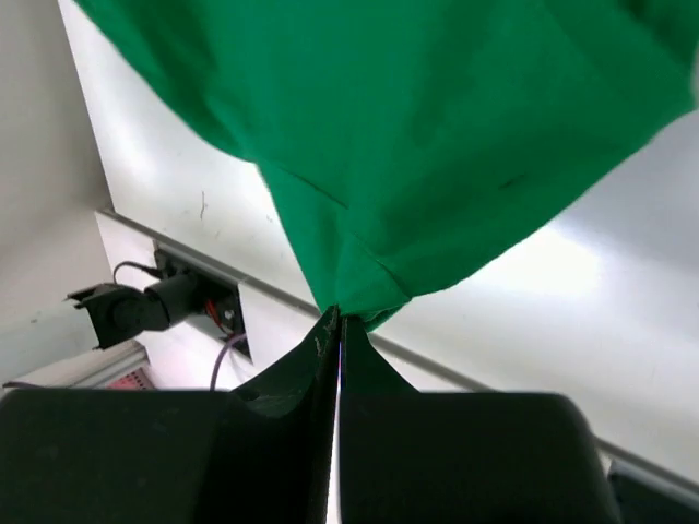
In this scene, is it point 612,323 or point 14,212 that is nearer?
point 612,323

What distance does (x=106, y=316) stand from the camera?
0.49 meters

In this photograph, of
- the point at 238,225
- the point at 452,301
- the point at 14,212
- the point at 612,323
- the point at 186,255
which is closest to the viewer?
the point at 612,323

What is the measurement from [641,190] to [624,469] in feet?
0.66

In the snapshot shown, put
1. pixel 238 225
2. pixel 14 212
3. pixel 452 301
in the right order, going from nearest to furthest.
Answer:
pixel 452 301 < pixel 238 225 < pixel 14 212

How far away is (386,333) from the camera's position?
1.328ft

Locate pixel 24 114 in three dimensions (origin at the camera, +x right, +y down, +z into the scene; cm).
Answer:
(-49.3, -21.3, 62.4)

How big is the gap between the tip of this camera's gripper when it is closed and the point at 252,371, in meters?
0.48

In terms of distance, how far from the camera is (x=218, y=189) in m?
0.49

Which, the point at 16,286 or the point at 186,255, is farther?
the point at 16,286

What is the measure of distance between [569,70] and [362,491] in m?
0.23

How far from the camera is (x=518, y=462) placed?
31mm

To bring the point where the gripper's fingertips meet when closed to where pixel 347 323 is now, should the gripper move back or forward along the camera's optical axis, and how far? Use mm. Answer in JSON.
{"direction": "back", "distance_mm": 24}

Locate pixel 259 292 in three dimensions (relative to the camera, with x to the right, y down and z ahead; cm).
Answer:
(-11.6, 3.9, 50.0)

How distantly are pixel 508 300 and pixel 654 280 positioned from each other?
0.302 feet

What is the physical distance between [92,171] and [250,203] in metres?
0.43

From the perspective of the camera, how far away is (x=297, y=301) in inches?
18.48

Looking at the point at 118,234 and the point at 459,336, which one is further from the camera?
the point at 118,234

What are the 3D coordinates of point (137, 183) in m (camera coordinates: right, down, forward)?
(-0.320, -0.108, 0.612)

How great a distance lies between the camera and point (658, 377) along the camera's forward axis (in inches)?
10.43

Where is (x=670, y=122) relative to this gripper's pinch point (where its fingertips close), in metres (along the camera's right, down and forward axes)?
(0.162, -0.088, 0.064)

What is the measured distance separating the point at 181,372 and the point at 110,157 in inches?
15.09

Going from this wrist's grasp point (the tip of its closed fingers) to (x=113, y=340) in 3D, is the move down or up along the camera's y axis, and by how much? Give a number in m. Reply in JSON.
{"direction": "down", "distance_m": 0.075}

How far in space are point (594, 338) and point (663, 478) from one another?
10.7cm

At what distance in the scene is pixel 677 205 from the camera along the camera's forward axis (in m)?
0.23

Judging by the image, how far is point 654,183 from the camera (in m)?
0.23

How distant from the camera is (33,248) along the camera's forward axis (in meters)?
0.68
